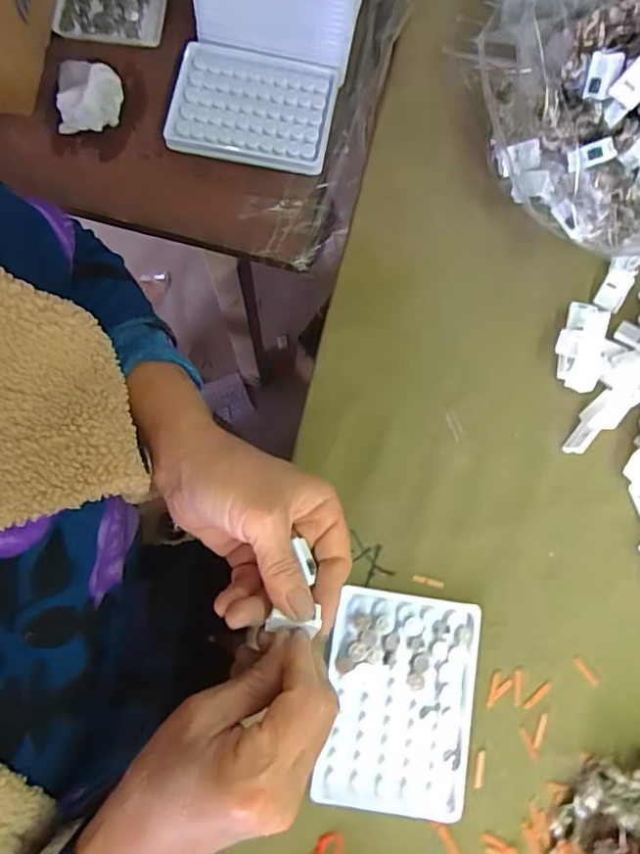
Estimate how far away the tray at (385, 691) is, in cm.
35.7
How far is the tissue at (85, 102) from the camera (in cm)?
45.9
